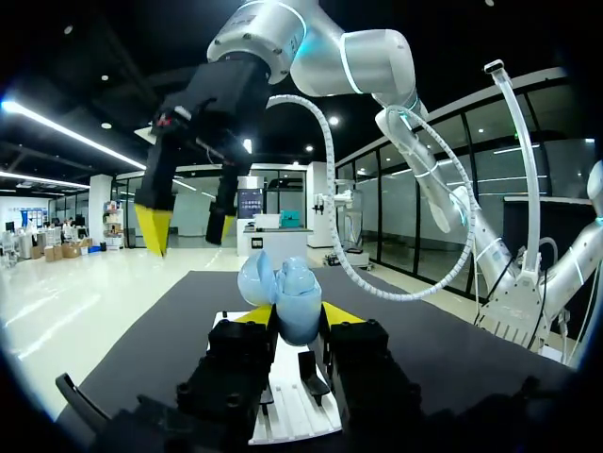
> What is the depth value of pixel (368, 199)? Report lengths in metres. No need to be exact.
Approximately 3.84 m.
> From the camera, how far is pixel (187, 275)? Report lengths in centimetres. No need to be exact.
Approximately 63 cm.
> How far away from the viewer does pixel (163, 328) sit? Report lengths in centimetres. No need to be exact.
Approximately 27 cm.
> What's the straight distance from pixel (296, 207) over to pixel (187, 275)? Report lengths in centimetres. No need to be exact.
Approximately 437 cm.
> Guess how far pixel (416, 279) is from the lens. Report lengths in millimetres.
Approximately 2344 mm.
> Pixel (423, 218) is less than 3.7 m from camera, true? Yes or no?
Yes.
